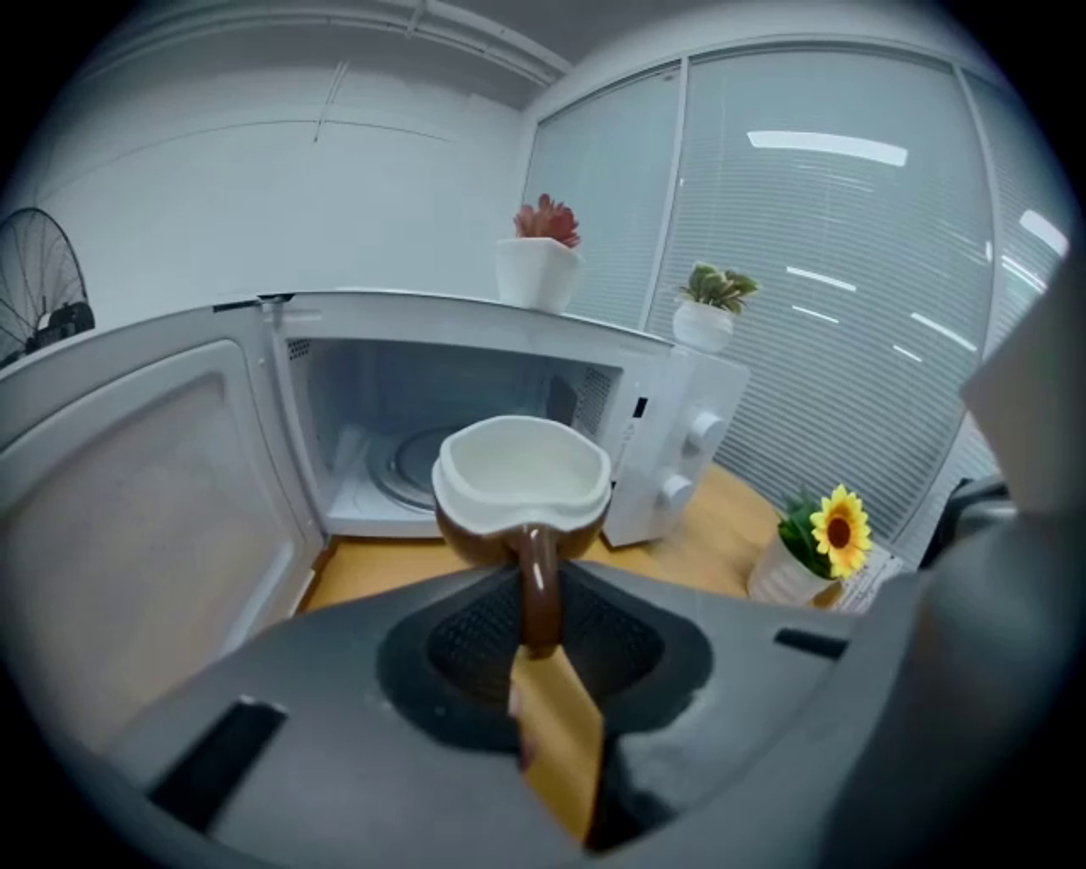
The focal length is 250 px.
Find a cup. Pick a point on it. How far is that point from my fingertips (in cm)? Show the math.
Where the fingertips would meet: pixel (559, 551), depth ≈ 11.0 cm
Cup: pixel (521, 487), depth ≈ 15.6 cm
Ahead = object depth − fingertip depth = 15.6 − 11.0 = 4.6 cm
Right of the fingertips ≈ -2.1 cm
Down from the fingertips ≈ -2.0 cm
Total distance = √(ahead² + right² + down²) = √(4.6² + (-2.1)² + (-2.0)²) = 5.4 cm
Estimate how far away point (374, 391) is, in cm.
37.9
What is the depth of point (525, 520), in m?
0.107
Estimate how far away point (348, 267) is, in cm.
118.6
